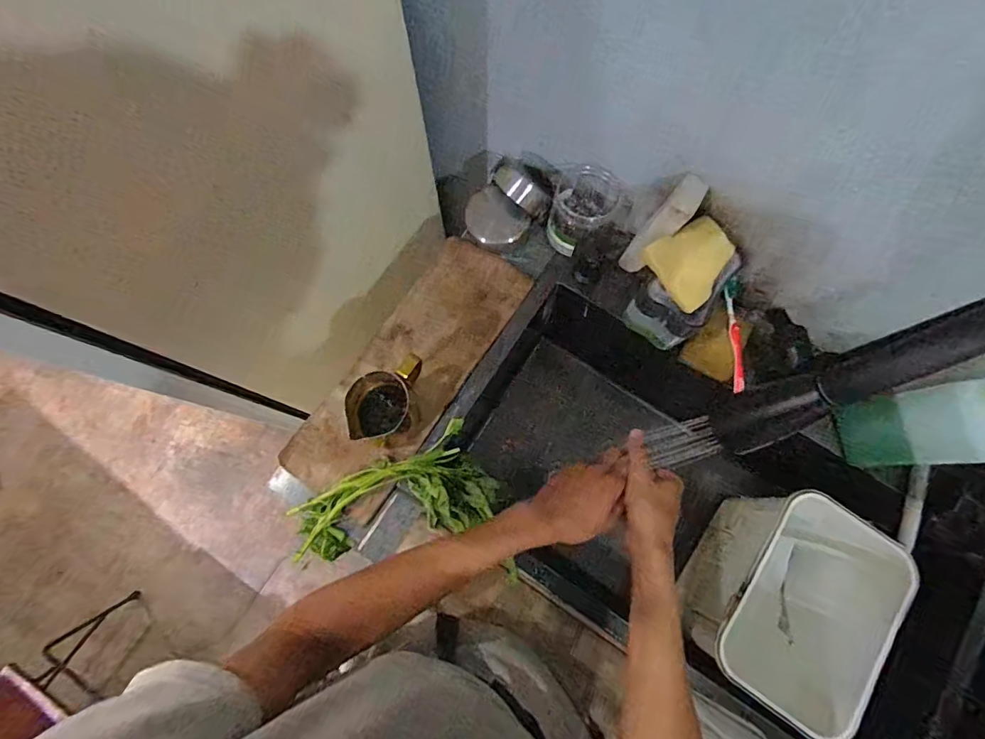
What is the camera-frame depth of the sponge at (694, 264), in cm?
58.3
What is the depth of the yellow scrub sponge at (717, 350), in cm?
65.8
